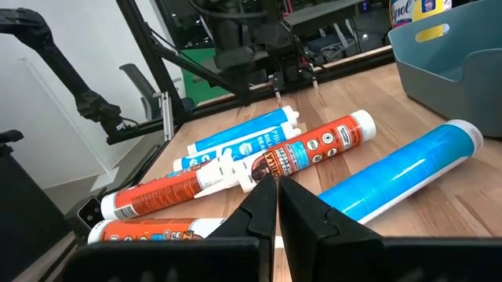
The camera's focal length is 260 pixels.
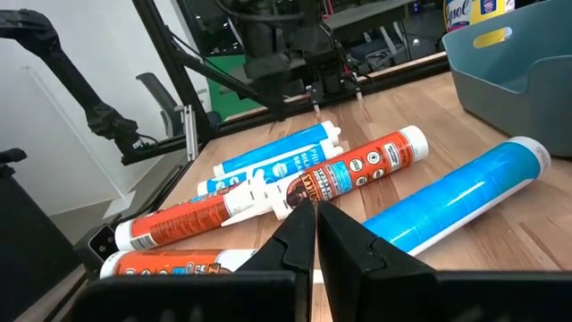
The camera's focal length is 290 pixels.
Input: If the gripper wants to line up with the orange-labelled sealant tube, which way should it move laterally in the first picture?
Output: right
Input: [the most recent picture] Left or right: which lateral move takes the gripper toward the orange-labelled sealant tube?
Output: right
